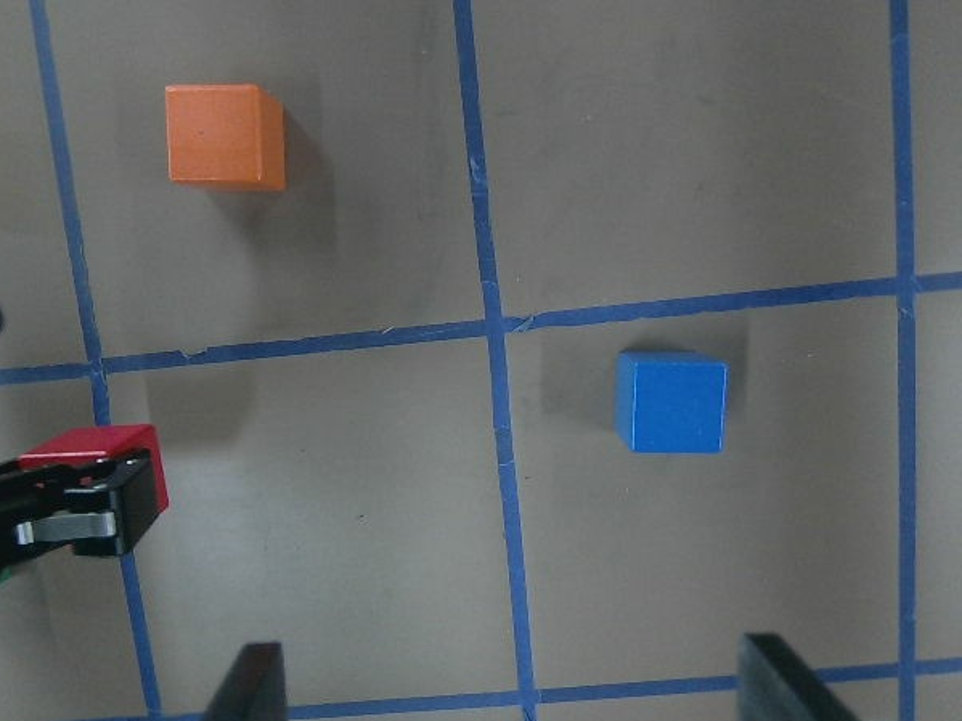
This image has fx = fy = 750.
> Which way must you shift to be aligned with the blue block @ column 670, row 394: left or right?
right
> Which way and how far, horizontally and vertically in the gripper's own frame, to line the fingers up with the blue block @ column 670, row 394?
4.0 inches right, 1.1 inches up
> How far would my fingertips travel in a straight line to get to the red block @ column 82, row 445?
10.6 inches
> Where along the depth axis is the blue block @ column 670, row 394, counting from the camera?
15.5 inches
